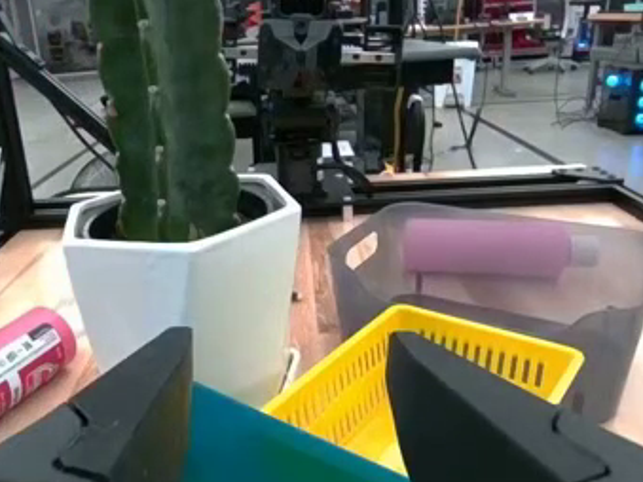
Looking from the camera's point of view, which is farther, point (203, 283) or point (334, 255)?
point (334, 255)

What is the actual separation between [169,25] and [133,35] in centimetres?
1.9

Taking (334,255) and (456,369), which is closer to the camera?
(456,369)

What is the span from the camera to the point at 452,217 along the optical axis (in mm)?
548

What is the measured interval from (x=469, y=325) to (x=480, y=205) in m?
0.43

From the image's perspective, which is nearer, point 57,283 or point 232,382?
point 232,382

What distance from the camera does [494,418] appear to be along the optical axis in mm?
74

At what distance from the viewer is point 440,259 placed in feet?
1.80

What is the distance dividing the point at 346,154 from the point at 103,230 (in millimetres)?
521

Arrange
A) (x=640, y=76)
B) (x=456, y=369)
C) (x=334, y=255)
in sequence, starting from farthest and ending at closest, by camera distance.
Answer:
(x=640, y=76)
(x=334, y=255)
(x=456, y=369)

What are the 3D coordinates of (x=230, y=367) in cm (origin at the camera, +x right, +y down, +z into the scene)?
(-5.2, 7.0, 33.9)

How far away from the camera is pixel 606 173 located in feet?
2.73

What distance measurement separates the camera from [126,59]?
302mm

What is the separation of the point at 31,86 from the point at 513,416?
81.6 cm

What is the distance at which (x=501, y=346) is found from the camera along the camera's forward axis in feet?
1.23

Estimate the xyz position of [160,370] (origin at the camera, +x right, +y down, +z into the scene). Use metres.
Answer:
(-0.023, 0.018, 0.083)

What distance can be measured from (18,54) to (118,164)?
1.538ft

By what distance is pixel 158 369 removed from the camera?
0.08 m

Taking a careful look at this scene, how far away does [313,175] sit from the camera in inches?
29.74

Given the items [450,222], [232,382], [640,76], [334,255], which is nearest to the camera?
[232,382]

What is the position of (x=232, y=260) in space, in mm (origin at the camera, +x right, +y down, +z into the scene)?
(-47, 10, 315)

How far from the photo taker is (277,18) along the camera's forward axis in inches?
22.17

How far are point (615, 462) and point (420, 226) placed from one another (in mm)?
481
